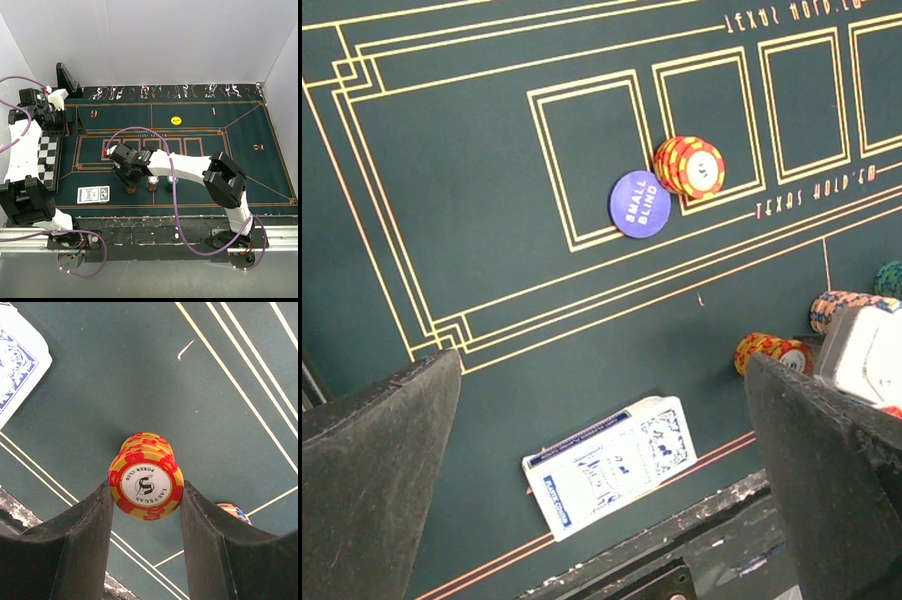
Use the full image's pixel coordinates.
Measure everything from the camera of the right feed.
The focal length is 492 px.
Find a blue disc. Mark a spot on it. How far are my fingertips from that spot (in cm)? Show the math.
Where the fingertips would meet: pixel (601, 363), depth: about 14.9 cm
Blue disc: pixel (640, 201), depth: about 35.1 cm
Forward = object depth - fingertip depth = 35.1 - 14.9 = 20.2 cm
Right of the fingertips: about 2.5 cm
Down from the fingertips: about -9.1 cm
Distance = sqrt(forward^2 + right^2 + down^2) = sqrt(20.2^2 + 2.5^2 + (-9.1)^2) = 22.3 cm
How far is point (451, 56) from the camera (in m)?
0.29
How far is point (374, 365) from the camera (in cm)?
30.9
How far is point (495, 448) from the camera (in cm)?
35.1
